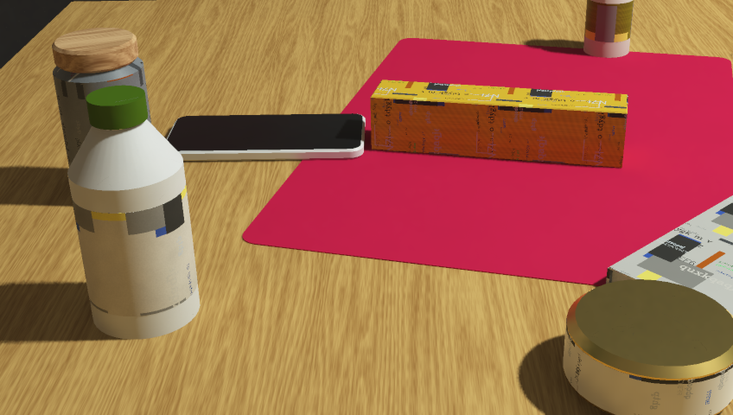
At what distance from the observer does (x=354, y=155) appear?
762 millimetres

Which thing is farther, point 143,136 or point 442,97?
point 442,97

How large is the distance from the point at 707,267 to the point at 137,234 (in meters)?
0.322

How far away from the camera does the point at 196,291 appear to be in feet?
1.897

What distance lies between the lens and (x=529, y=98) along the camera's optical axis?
2.451 feet

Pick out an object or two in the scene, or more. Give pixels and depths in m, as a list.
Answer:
- phone (269, 137): 0.784 m
- bottle (132, 220): 0.526 m

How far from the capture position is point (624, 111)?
0.718 meters

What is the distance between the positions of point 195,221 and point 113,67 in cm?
11.4

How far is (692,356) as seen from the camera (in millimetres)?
473

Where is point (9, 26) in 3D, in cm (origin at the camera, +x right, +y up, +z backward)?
(-135.7, 68.9, -387.1)

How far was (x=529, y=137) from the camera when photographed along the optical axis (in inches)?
29.24

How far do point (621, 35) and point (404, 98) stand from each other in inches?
11.60

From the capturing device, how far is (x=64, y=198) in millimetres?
718

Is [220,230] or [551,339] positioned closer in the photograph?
[551,339]

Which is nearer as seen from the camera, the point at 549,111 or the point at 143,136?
the point at 143,136

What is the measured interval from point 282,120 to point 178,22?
0.338m

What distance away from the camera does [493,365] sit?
20.85 inches

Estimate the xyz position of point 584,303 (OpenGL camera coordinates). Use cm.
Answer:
(11.1, -4.9, -51.5)
